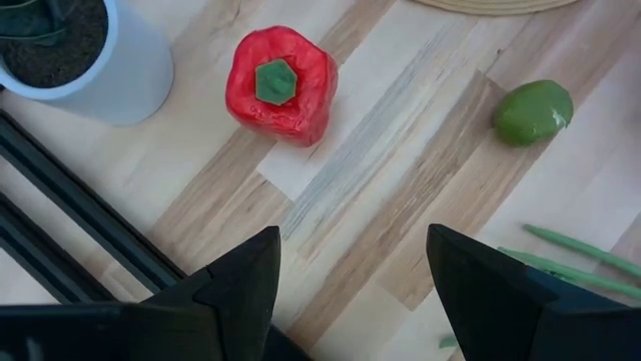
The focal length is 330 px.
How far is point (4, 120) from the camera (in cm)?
27.0
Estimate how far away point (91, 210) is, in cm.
25.8
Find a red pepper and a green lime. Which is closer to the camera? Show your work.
Red pepper: at (283, 76), depth: about 19.9 cm
Green lime: at (535, 110), depth: about 22.9 cm
Comparison: 19.9 < 22.9
Answer: red pepper
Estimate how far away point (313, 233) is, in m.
0.266
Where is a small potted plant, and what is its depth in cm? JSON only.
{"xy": [85, 56], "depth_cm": 21.4}
